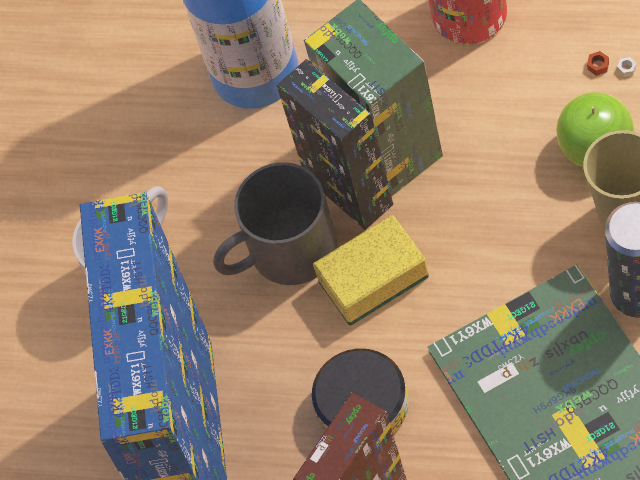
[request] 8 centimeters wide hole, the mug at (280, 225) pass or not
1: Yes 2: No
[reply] 2
